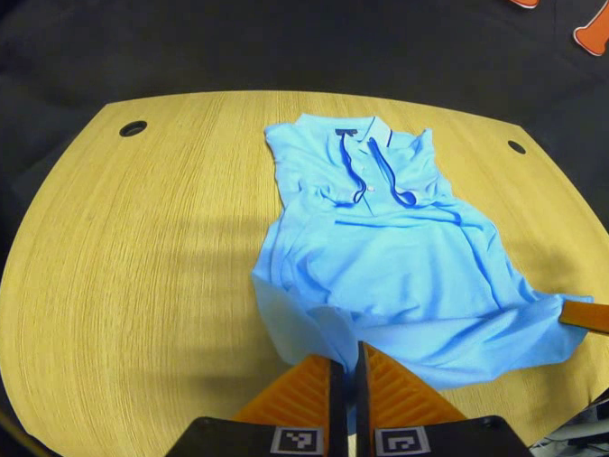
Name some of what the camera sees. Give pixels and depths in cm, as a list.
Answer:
- wooden table (133, 258): 29.6 cm
- light blue polo shirt (394, 258): 31.1 cm

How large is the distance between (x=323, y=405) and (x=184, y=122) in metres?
0.552

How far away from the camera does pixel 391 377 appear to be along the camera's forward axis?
0.110m

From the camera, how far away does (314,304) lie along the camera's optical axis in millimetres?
270

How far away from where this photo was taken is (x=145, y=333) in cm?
24.1

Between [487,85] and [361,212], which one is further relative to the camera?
[487,85]

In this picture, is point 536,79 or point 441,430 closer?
point 441,430

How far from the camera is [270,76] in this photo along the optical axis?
52.5 centimetres

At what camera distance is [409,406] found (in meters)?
0.084

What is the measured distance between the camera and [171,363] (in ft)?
0.739

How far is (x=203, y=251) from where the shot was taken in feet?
1.020

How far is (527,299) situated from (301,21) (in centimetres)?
61.0

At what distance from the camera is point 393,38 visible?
425 millimetres

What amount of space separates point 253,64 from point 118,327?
1.808 ft

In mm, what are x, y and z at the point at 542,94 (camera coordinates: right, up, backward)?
(632, 429, -503)

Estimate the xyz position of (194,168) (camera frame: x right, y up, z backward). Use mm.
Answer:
(-167, 100, -402)

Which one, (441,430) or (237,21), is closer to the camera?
(441,430)

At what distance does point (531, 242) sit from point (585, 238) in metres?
0.201
